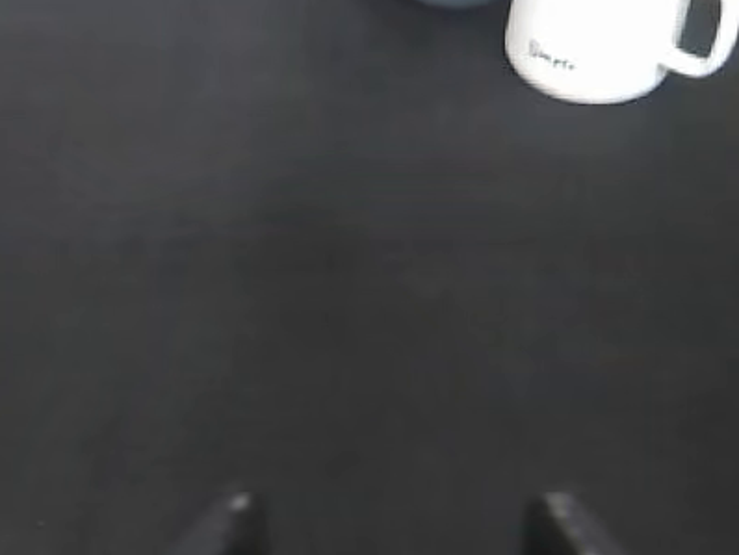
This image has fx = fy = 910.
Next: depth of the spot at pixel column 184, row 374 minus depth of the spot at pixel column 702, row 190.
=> -3.2 in
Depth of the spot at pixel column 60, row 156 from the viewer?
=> 16.9 in
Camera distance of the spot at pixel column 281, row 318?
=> 14.3 in
